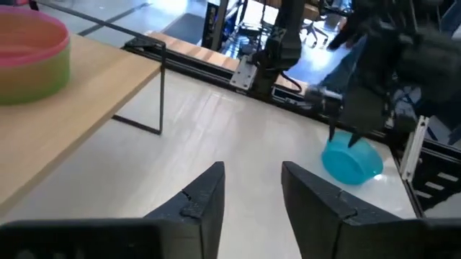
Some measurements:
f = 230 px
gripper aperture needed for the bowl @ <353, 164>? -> 10.4 cm.
